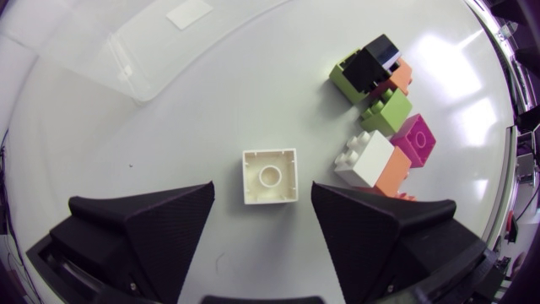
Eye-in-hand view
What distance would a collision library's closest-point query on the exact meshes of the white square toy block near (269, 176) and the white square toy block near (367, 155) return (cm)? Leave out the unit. 3
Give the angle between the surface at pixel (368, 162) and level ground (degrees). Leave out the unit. 0
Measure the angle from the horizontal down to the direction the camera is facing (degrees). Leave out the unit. 83
